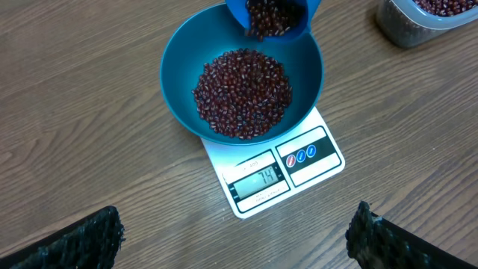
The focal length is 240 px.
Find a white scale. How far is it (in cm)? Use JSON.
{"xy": [266, 171], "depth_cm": 29.8}
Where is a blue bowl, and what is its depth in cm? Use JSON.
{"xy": [208, 36], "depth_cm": 29.4}
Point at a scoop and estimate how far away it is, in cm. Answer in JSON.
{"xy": [306, 19], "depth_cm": 23.7}
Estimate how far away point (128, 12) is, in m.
0.401
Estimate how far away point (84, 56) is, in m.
0.378
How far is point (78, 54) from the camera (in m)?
0.379
